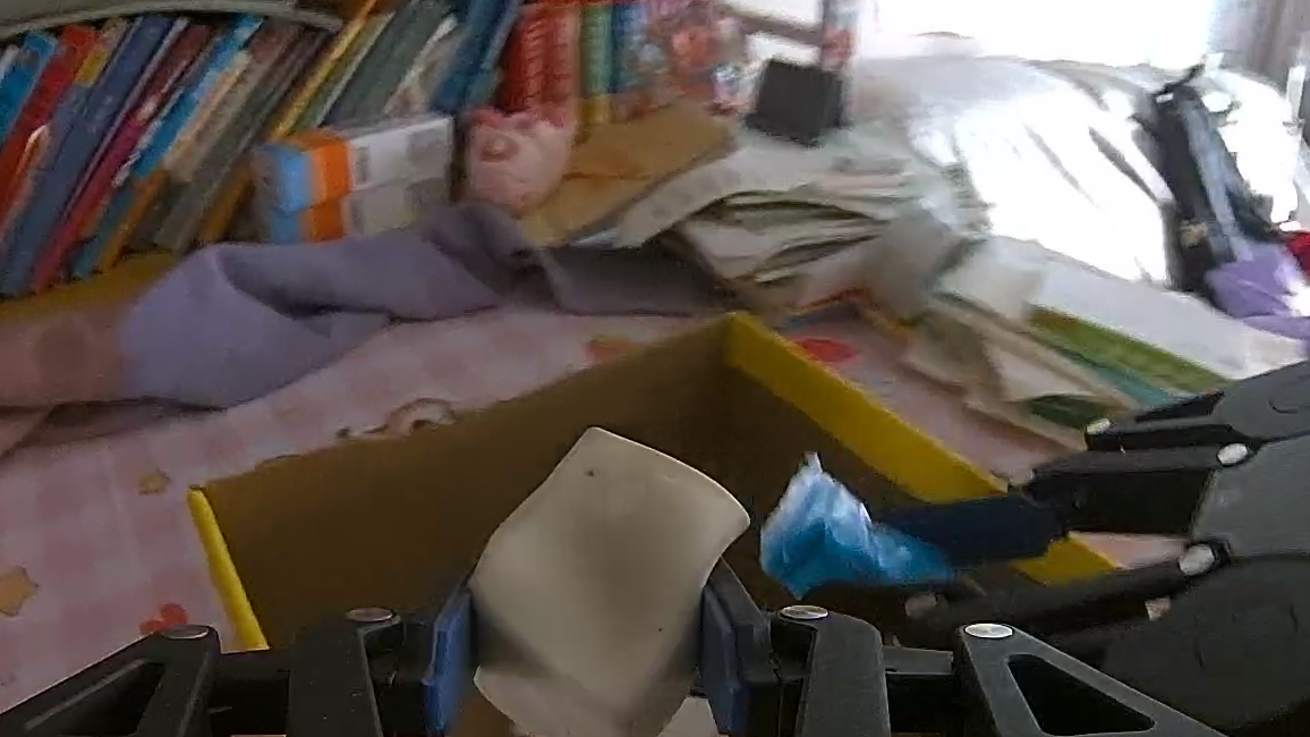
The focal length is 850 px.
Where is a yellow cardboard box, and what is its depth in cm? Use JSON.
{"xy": [864, 424], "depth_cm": 31.5}
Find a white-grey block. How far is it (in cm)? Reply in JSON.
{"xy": [597, 600], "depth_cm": 12.8}
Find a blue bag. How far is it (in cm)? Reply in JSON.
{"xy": [830, 549], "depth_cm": 19.9}
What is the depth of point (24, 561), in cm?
36.7
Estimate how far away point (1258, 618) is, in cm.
10.0
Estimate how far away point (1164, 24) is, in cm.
182.1
